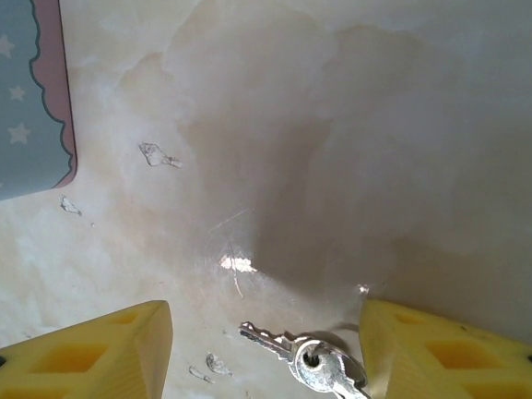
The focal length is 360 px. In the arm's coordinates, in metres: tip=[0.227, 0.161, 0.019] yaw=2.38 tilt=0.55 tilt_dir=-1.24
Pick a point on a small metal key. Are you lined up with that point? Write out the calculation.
Small metal key: at (320, 366)
Going straight down, the gripper lands at: (283, 299)
Offset right in the image ≈ 0.012 m
Offset up in the image ≈ -0.018 m
Image right, in the arm's axes = (cos(yaw), sin(yaw)) = (cos(2.38), sin(2.38)) = (-0.724, 0.690)
Image up, in the arm's axes = (-sin(yaw), cos(yaw)) = (-0.690, -0.724)
Move = offset right · image right + offset up · image up = 0.012 · (-0.724, 0.690) + (-0.018) · (-0.690, -0.724) = (0.004, 0.021) m
New position = tip + move = (0.227, 0.161) + (0.004, 0.021) = (0.231, 0.182) m
Length of the move = √(0.004² + 0.021²) = 0.021 m
Lined up (within 0.02 m)? 0.021 ≥ 0.02, so no
